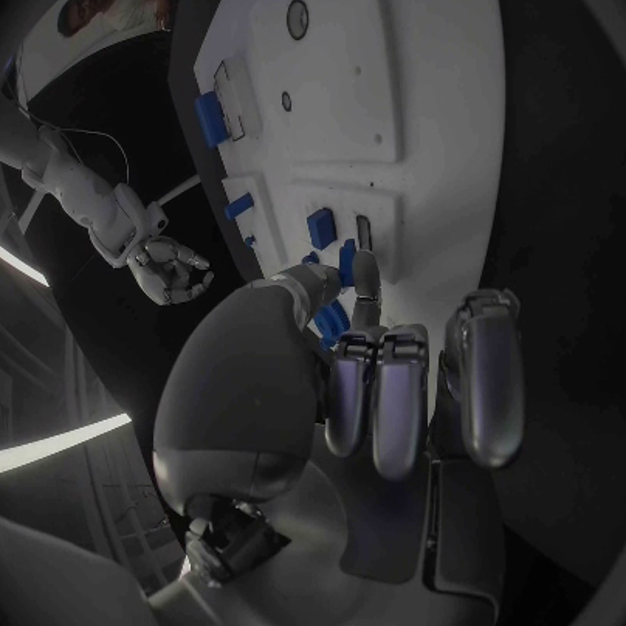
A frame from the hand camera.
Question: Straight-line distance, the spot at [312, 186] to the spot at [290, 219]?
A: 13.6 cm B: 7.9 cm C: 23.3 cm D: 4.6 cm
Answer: B

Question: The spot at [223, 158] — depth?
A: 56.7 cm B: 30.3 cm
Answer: B

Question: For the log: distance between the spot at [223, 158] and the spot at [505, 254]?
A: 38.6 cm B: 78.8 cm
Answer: A

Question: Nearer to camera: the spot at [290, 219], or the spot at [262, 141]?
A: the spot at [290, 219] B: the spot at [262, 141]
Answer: B

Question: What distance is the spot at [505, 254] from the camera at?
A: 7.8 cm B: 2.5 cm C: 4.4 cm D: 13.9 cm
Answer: A

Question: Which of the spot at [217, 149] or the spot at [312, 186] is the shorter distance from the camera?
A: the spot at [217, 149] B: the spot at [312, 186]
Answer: B

